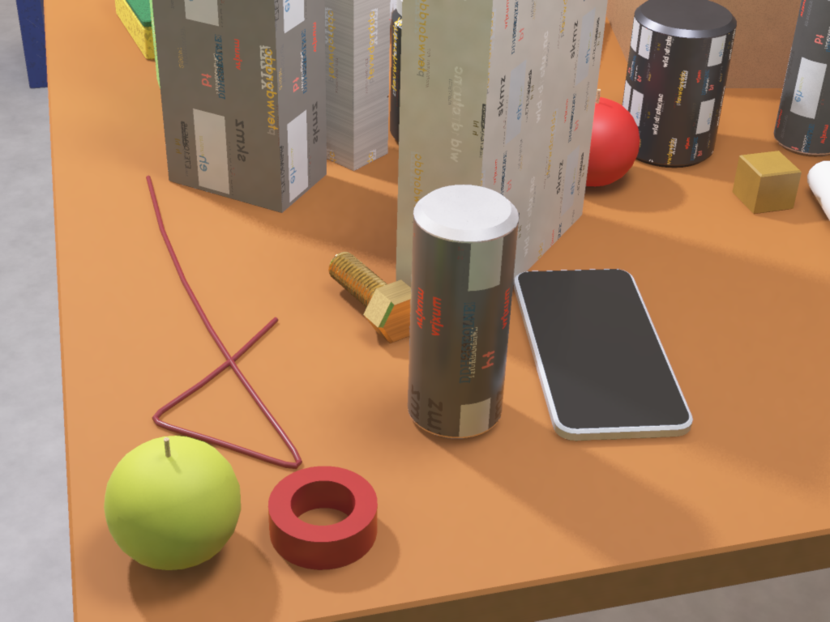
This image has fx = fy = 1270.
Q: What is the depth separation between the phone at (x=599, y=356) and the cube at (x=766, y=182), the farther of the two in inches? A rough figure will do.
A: It's 6 inches deeper.
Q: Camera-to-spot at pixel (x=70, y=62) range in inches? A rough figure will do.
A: About 43 inches from the camera.
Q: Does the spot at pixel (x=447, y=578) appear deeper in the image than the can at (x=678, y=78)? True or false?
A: False
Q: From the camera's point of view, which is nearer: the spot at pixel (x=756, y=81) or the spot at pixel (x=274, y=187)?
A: The spot at pixel (x=274, y=187), it seems.
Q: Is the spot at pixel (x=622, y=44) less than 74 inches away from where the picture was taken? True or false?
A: True
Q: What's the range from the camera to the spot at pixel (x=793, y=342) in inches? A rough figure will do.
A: The spot at pixel (x=793, y=342) sits about 31 inches away.
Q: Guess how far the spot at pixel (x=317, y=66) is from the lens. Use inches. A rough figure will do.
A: About 35 inches.
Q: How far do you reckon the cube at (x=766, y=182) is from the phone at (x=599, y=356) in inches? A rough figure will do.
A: 9 inches
